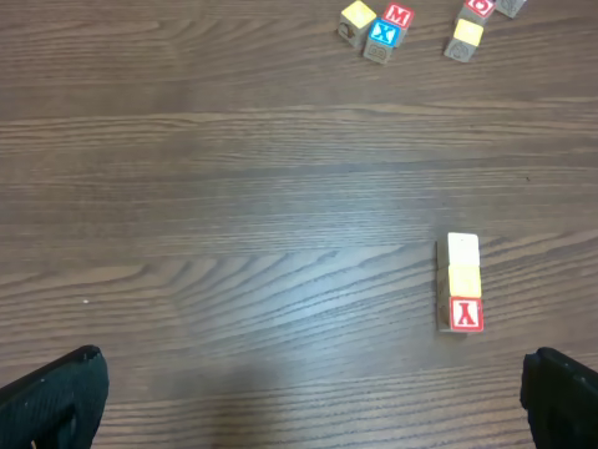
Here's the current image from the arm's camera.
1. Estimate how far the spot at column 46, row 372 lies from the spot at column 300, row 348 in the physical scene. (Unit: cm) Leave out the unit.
30.9
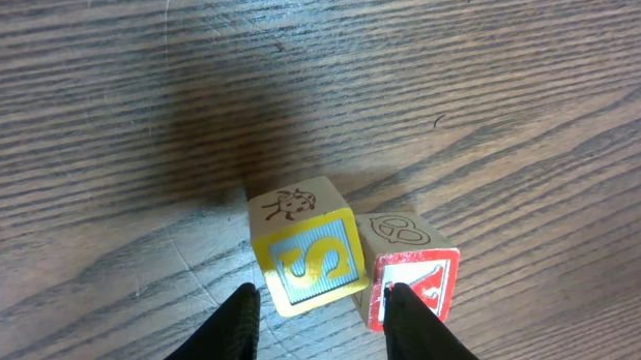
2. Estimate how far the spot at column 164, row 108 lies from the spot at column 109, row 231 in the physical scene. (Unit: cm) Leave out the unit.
4.6
